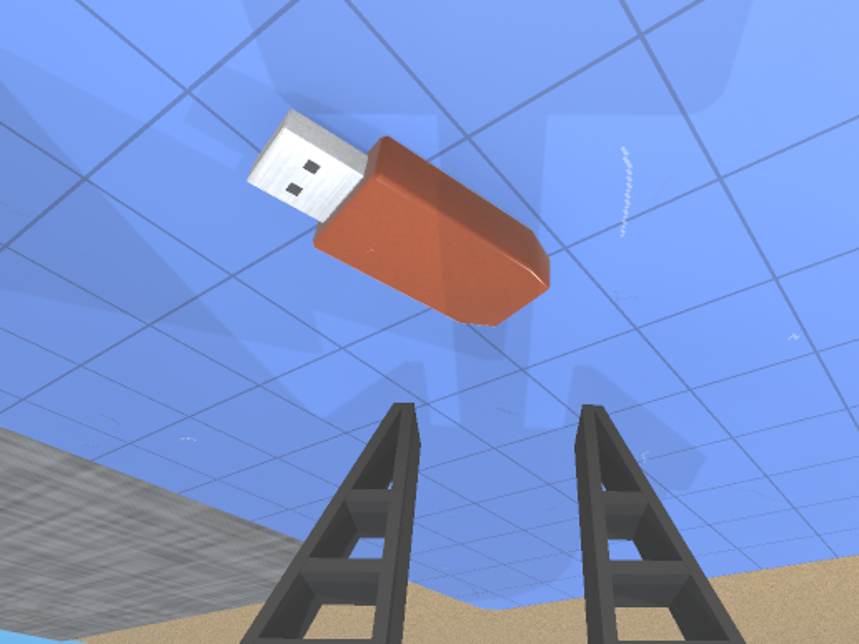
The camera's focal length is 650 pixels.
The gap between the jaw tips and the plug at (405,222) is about 5.1 cm.
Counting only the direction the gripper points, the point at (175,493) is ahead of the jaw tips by 2.1 cm.
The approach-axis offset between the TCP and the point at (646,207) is 1.2 cm.
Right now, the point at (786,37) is 8.2 cm from the gripper tips.
